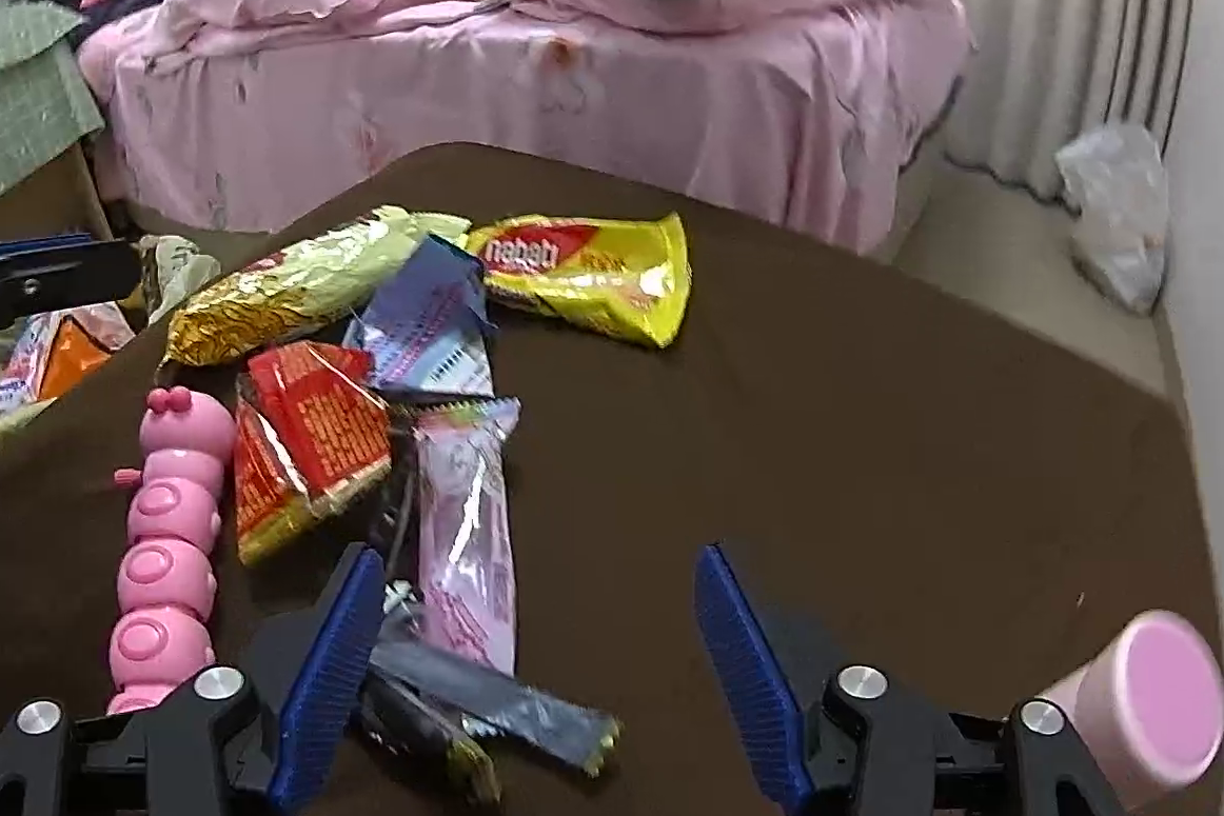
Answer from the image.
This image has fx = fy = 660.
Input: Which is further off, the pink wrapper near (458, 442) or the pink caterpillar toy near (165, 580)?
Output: pink wrapper
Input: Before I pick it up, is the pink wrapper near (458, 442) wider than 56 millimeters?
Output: nope
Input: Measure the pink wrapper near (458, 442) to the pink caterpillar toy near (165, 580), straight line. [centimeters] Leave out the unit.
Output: 10.3
